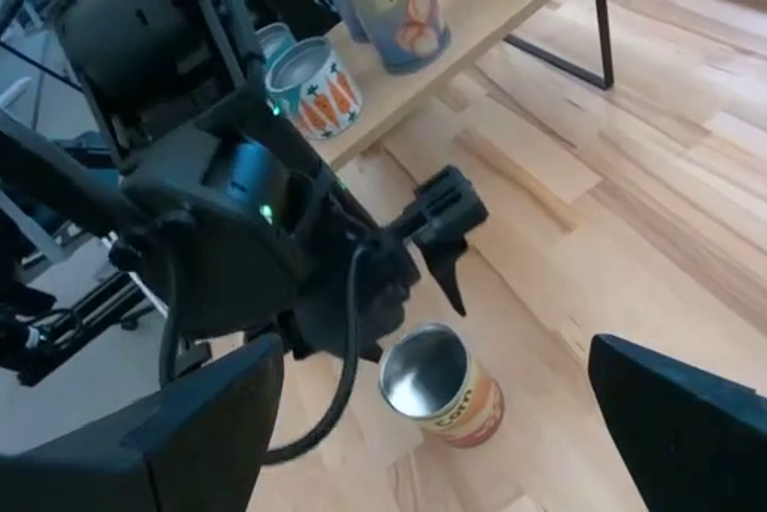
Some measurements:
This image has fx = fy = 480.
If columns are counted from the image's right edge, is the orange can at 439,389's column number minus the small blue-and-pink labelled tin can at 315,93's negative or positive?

Negative

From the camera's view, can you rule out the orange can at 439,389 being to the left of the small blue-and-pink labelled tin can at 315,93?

Yes

